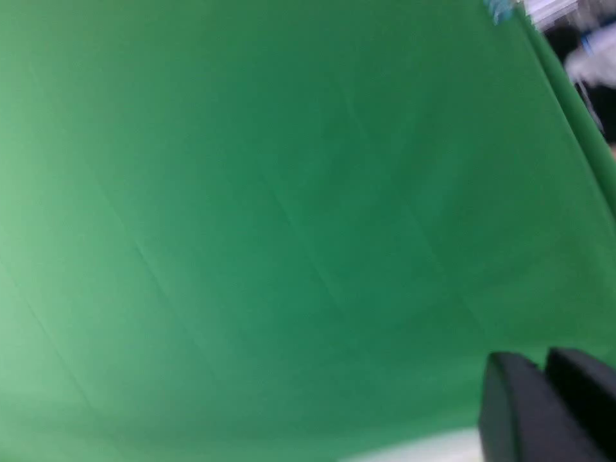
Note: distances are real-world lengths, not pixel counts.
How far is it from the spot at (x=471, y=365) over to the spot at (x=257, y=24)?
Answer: roughly 45.7 centimetres
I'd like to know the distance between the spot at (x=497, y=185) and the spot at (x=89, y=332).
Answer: roughly 53.4 centimetres
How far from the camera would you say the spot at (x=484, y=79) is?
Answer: roughly 60.5 centimetres
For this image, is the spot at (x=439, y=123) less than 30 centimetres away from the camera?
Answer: no
